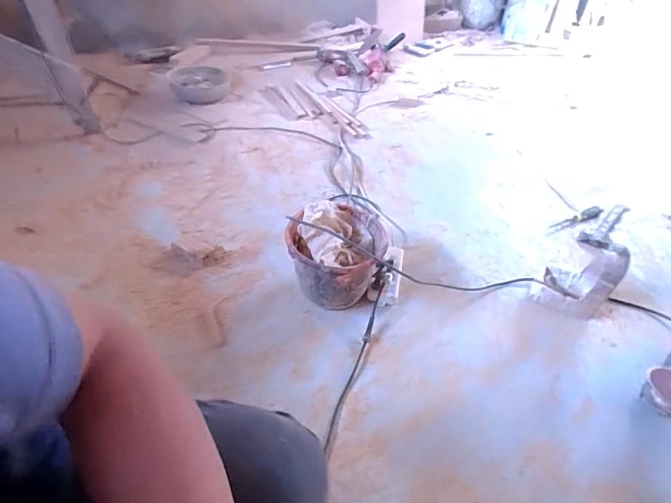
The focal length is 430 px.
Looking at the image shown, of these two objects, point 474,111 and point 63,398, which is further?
point 474,111

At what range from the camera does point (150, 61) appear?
234.0cm

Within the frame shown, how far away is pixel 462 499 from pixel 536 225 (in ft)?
2.94

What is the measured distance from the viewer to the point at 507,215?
138.6 centimetres

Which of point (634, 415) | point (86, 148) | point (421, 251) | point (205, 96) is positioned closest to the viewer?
point (634, 415)

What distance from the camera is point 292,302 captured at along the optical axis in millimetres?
1051

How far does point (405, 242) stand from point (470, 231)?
0.22 meters

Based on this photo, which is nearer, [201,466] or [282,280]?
[201,466]

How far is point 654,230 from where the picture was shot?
1.40 metres

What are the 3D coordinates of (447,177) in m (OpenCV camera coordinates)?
(0.406, -0.269, 1.550)

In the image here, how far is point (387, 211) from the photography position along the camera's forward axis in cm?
136.6

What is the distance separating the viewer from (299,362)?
0.94 m

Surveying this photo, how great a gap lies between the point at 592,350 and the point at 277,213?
92.2cm

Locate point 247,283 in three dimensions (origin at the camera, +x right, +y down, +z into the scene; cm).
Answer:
(-22.6, 8.2, 109.2)

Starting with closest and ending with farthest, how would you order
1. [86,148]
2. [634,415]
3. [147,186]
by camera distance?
[634,415]
[147,186]
[86,148]

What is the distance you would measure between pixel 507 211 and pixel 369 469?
3.161 ft

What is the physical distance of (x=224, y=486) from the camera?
10.35 inches

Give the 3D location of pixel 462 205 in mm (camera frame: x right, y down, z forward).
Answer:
(417, -151, 1402)

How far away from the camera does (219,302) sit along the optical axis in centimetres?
103.3

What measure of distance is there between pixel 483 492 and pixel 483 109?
1760 millimetres

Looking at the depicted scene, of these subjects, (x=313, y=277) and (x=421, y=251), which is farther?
(x=421, y=251)

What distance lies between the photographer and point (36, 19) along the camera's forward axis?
142.2 centimetres

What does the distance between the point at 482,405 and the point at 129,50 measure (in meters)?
2.61
